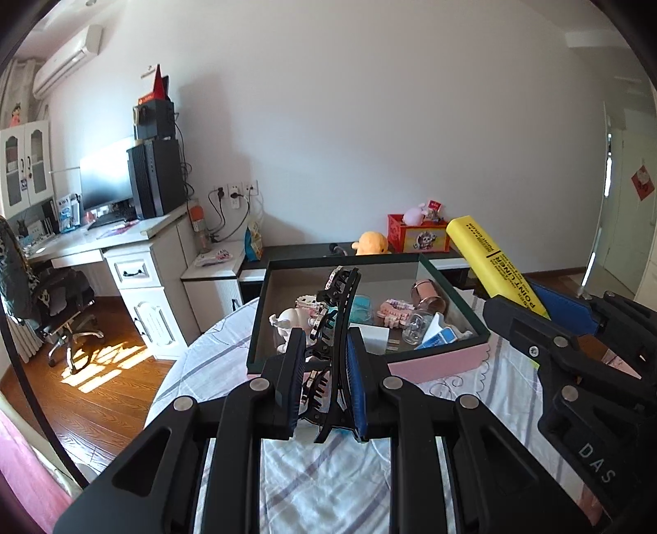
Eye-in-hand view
Relative to the camera, point (253, 385) sits at a depth of 7.7 centimetres.
Point (327, 62) lies at roughly 101.7 centimetres from the camera.
The 3D distance between point (253, 385) and point (327, 62) comes to 148.7 centimetres.
